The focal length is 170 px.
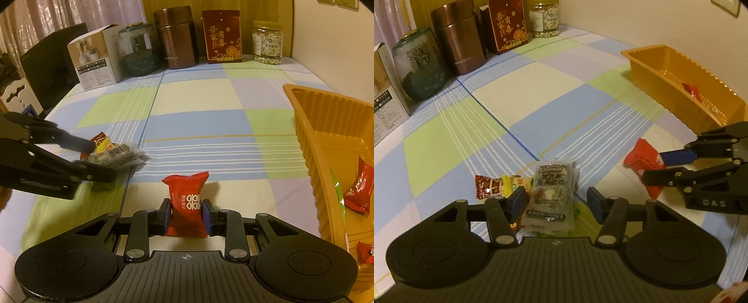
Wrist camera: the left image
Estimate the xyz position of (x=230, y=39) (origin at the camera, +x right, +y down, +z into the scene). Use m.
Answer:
(0.129, -0.349, 0.403)

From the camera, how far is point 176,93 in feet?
1.185

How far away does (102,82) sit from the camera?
0.466m

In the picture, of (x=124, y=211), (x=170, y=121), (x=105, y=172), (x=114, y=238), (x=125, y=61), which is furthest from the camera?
(x=125, y=61)

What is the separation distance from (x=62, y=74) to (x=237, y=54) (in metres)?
0.755

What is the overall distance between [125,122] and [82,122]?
12.9 centimetres

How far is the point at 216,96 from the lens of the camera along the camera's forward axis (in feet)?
1.085

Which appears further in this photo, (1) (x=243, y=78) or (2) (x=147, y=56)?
(2) (x=147, y=56)

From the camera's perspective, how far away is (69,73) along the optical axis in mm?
601

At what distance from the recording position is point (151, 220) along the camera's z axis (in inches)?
3.68

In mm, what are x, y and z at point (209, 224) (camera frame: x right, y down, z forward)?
(14, 37, 98)

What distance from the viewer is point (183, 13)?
353 mm

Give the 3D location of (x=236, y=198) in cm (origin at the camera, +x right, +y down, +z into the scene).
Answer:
(5.5, 4.0, 18.1)

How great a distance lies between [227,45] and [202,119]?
0.313 metres

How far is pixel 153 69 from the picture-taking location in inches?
18.63

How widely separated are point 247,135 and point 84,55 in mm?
508

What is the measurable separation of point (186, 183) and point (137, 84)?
15.46 inches

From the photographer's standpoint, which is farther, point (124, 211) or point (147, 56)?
point (147, 56)

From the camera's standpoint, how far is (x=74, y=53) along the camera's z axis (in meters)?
0.378

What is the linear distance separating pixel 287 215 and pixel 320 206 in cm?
3.8

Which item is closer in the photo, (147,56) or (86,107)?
(86,107)

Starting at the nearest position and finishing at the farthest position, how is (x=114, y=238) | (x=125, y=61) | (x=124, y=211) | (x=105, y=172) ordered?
(x=114, y=238) → (x=105, y=172) → (x=124, y=211) → (x=125, y=61)

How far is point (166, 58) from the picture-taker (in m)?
0.462
